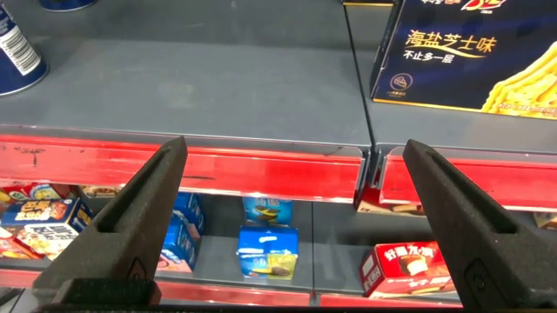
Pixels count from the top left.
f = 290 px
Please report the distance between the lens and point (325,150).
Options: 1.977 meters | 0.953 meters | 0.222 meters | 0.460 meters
0.222 meters
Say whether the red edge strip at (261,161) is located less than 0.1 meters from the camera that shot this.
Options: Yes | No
No
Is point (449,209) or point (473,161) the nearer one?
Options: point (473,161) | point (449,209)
point (449,209)
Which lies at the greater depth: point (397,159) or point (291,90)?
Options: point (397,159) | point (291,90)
point (291,90)
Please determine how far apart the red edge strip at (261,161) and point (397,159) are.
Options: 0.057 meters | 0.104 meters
0.104 meters
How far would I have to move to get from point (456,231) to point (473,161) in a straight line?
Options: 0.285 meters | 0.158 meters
0.158 meters
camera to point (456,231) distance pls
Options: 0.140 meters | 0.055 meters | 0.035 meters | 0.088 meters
0.088 meters
